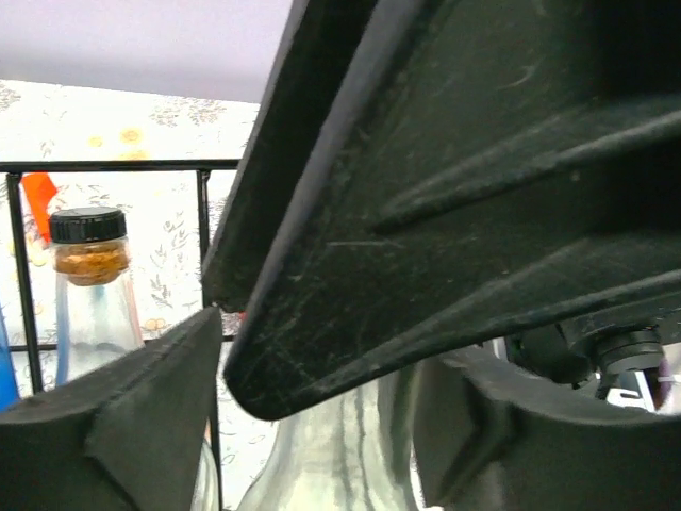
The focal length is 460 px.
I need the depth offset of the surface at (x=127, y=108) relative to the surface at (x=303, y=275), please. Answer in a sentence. The difference in camera distance, the surface at (x=127, y=108) minus the surface at (x=303, y=275), is 0.449m.
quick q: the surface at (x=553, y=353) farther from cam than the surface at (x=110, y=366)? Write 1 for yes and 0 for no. 1
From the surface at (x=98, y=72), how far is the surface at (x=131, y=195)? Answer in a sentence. The surface at (x=131, y=195) lies at a distance from the surface at (x=98, y=72) of about 0.200m.
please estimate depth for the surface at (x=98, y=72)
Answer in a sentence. The surface at (x=98, y=72) sits 0.531m from the camera.
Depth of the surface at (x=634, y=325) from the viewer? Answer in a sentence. Looking through the camera, the surface at (x=634, y=325) is about 0.272m away.
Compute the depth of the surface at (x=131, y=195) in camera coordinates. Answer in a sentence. From the viewpoint of this photo, the surface at (x=131, y=195) is 0.444m away.
